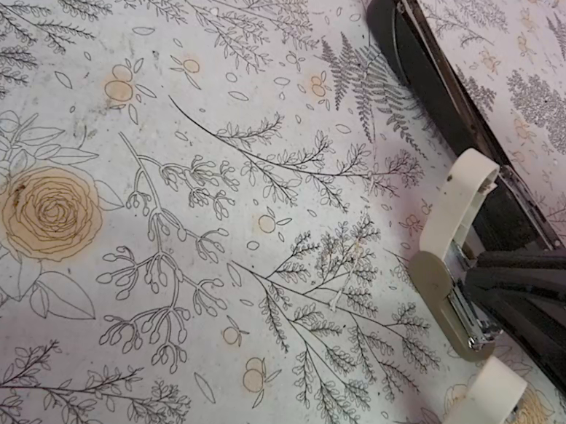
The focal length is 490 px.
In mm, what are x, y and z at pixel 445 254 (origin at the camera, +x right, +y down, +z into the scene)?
(86, 21, 256)

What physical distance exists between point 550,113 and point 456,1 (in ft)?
0.39

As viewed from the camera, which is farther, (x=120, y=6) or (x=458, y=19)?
(x=458, y=19)

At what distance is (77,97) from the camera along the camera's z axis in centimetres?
22.9

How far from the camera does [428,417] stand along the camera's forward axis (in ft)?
0.82

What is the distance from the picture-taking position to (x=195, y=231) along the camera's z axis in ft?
0.76

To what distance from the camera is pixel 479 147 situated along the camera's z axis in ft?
0.98

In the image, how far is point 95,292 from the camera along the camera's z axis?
204 mm

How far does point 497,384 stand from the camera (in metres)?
0.18

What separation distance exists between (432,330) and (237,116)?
152 mm

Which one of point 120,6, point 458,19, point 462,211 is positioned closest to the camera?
point 462,211

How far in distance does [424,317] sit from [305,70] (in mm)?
152

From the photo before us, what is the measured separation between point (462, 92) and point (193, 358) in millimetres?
228

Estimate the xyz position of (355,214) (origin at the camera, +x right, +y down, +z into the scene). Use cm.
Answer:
(4.1, 0.1, 27.4)

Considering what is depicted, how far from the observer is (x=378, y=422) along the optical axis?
236mm

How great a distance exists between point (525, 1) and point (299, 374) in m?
0.41

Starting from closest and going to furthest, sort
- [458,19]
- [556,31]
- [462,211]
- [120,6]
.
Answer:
1. [462,211]
2. [120,6]
3. [458,19]
4. [556,31]

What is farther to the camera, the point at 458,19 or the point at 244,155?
the point at 458,19

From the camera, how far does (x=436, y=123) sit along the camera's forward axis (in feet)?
1.04

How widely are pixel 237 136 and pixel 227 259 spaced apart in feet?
0.21

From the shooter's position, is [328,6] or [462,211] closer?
[462,211]

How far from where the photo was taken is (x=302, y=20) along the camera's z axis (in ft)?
1.02

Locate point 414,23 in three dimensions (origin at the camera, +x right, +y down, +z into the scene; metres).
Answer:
(0.087, -0.117, 0.313)
